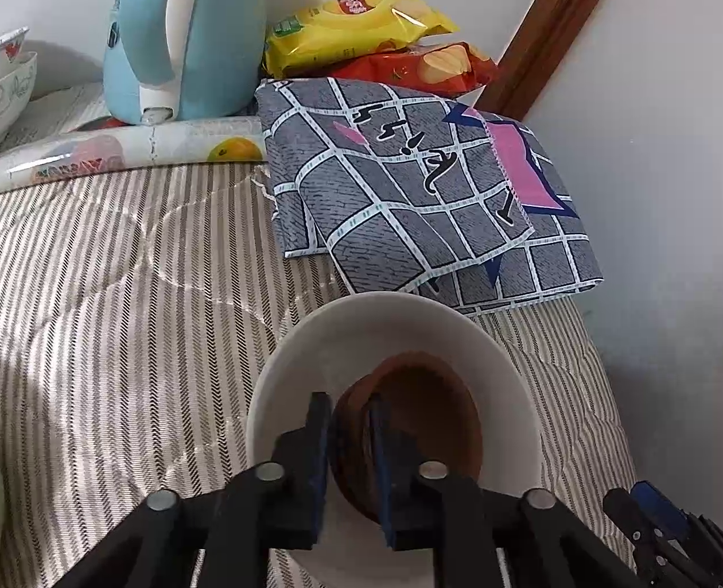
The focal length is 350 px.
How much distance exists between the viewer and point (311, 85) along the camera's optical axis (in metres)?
0.21

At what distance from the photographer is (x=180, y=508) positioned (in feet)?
0.19

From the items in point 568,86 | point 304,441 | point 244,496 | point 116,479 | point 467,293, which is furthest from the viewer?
point 568,86

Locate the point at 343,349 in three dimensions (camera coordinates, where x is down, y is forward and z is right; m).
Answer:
(0.023, 0.148, -0.008)

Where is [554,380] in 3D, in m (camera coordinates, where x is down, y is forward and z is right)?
(0.063, 0.234, 0.147)

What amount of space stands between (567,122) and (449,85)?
10.63 inches

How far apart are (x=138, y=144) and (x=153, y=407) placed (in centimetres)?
17.4

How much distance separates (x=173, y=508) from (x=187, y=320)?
0.13 m

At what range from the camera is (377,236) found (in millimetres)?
168

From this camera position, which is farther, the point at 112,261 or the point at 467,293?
the point at 467,293

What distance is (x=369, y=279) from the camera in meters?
0.17

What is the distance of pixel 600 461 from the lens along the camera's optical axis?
20.9 centimetres

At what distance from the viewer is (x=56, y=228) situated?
6.51 inches

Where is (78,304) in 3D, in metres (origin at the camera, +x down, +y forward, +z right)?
(0.003, 0.151, -0.158)

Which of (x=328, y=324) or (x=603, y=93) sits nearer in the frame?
(x=328, y=324)

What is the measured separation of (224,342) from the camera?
171 mm

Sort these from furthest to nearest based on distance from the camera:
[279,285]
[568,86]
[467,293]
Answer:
[568,86], [467,293], [279,285]

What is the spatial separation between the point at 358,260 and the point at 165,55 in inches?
6.94

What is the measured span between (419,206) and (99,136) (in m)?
0.23

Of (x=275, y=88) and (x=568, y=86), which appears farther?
(x=568, y=86)

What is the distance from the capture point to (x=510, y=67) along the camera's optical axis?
15.97 inches

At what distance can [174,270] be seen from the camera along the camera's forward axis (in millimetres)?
182

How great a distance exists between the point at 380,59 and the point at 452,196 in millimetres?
152
